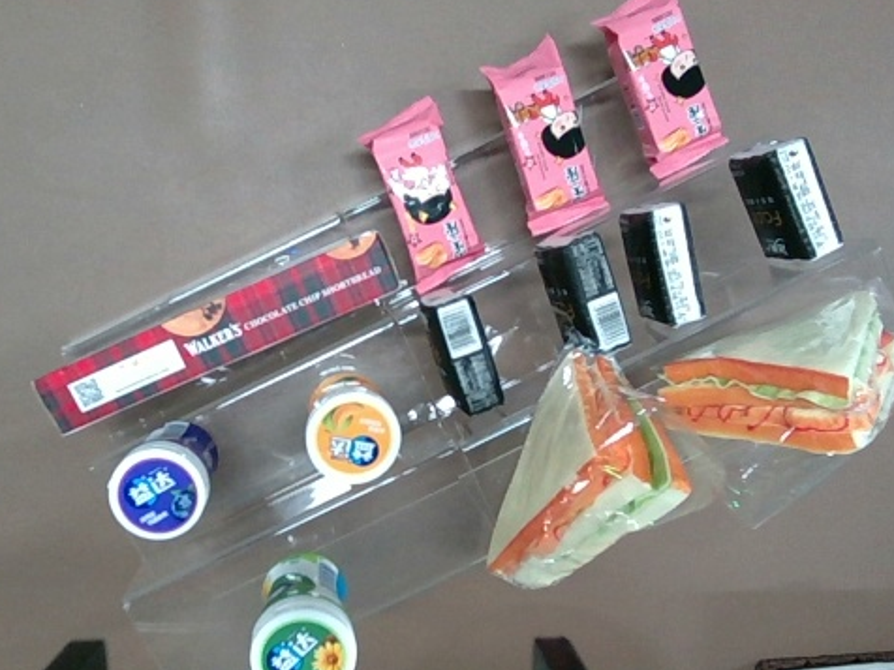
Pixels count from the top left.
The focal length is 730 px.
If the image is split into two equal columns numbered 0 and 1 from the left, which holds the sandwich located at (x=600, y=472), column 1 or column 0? column 1
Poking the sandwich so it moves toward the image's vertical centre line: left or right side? right
